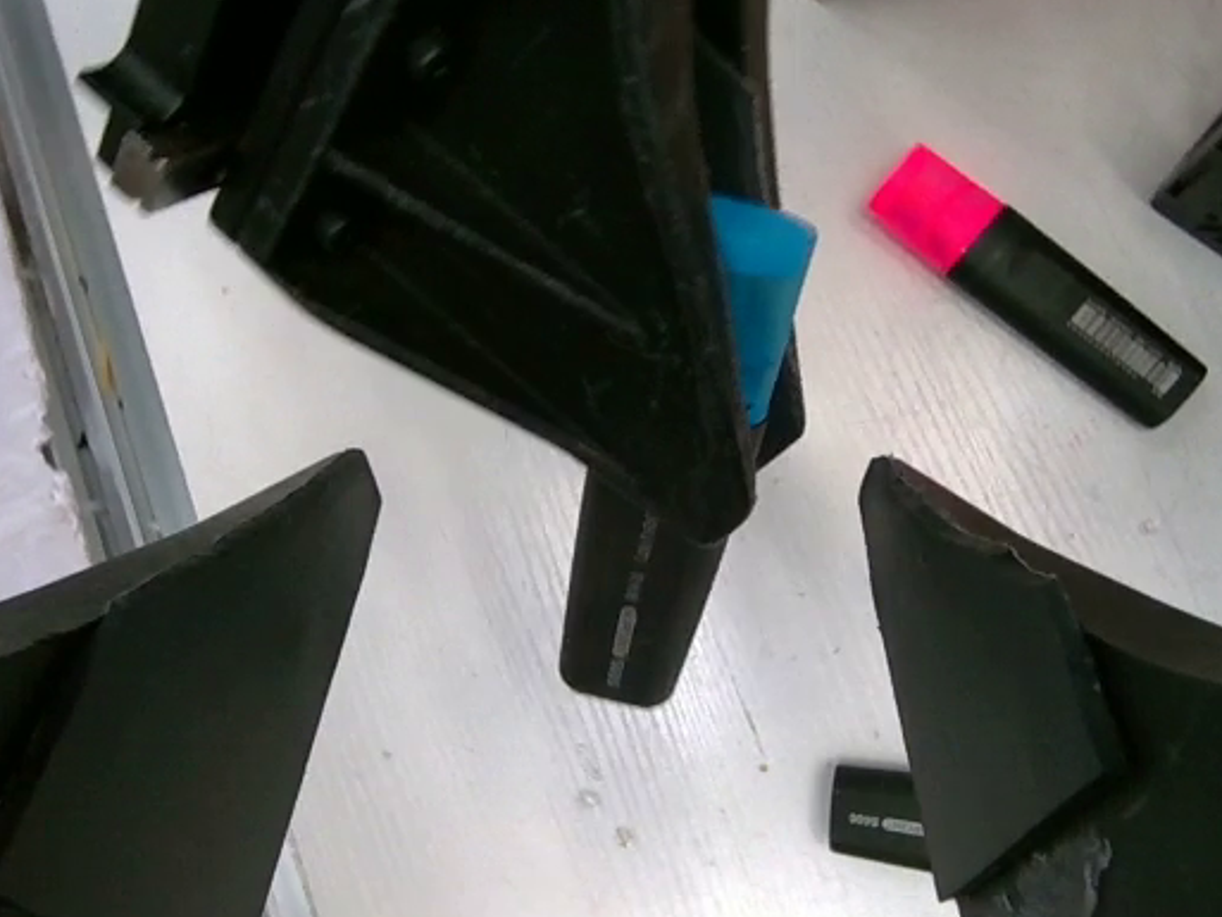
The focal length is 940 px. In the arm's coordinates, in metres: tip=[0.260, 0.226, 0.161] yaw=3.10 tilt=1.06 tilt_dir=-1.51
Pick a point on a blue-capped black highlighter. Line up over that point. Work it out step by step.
Blue-capped black highlighter: pixel (641, 582)
Going straight down, the gripper lands at: (616, 479)
Offset right in the image ≈ 0.001 m
Offset up in the image ≈ -0.017 m
Image right, in the arm's axes = (cos(yaw), sin(yaw)) = (cos(3.10), sin(3.10)) = (-0.999, 0.042)
Image up, in the arm's axes = (-sin(yaw), cos(yaw)) = (-0.042, -0.999)
Move = offset right × image right + offset up × image up = 0.001 × (-0.999, 0.042) + (-0.017) × (-0.042, -0.999) = (0.000, 0.017) m
New position = tip + move = (0.260, 0.226) + (0.000, 0.017) = (0.260, 0.243) m
Distance to move = √(0.000² + 0.017²) = 0.017 m
Lined up to begin with (within 0.02 m)? 0.017 < 0.02, so yes
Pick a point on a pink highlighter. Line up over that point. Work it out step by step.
Pink highlighter: pixel (975, 241)
Going straight down, the gripper lands at: (616, 479)
Offset right in the image ≈ 0.076 m
Offset up in the image ≈ 0.075 m
Image right, in the arm's axes = (cos(yaw), sin(yaw)) = (cos(3.10), sin(3.10)) = (-0.999, 0.042)
Image up, in the arm's axes = (-sin(yaw), cos(yaw)) = (-0.042, -0.999)
Move = offset right × image right + offset up × image up = 0.076 × (-0.999, 0.042) + 0.075 × (-0.042, -0.999) = (-0.079, -0.072) m
New position = tip + move = (0.260, 0.226) + (-0.079, -0.072) = (0.181, 0.154) m
Distance to move = √((-0.079)² + (-0.072)²) = 0.107 m
Lined up to begin with (within 0.02 m)? 0.107 ≥ 0.02, so no
